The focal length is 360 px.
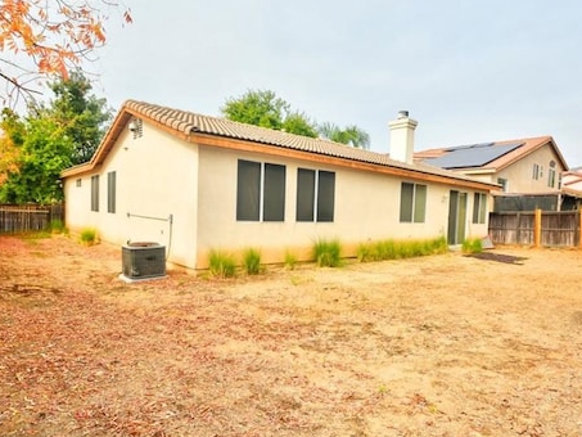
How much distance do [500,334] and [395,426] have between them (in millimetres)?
2740

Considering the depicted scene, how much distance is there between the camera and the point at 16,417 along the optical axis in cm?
232

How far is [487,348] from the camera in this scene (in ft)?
12.8

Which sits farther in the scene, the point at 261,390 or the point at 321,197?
the point at 321,197

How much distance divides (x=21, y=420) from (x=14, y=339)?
1799 mm

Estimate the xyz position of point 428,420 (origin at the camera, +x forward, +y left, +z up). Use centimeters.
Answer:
(246, -93, -137)

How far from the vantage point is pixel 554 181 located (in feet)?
83.7

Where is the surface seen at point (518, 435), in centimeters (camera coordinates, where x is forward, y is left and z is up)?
(231, -145, -138)

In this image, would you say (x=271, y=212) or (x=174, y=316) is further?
(x=271, y=212)

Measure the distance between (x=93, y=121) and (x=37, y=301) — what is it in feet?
77.1

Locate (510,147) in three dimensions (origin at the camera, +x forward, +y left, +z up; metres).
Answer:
(22.36, -13.51, 4.39)

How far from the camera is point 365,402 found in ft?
8.82

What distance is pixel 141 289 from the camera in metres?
6.26

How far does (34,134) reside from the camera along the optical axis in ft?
57.4

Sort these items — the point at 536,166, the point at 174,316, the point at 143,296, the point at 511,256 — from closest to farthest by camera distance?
the point at 174,316, the point at 143,296, the point at 511,256, the point at 536,166

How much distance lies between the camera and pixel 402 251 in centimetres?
1162

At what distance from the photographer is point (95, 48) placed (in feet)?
12.4

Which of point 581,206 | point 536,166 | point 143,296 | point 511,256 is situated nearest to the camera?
point 143,296

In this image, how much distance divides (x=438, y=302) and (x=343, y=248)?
4.41 m

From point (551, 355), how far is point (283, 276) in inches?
195

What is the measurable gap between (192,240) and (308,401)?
5.34m

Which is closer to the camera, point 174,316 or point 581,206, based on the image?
point 174,316

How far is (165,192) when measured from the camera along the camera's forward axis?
28.2 ft
